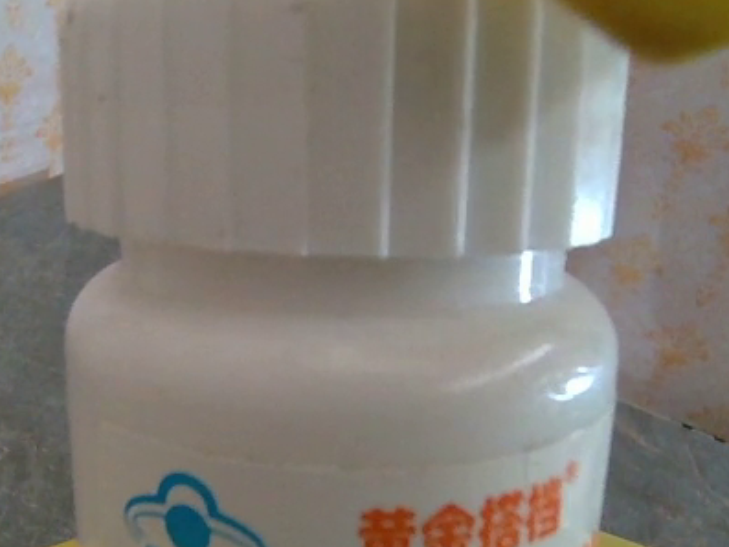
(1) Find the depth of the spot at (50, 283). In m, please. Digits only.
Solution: 0.536
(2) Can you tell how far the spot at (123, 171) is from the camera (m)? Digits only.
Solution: 0.056
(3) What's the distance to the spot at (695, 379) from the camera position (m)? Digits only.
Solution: 0.706
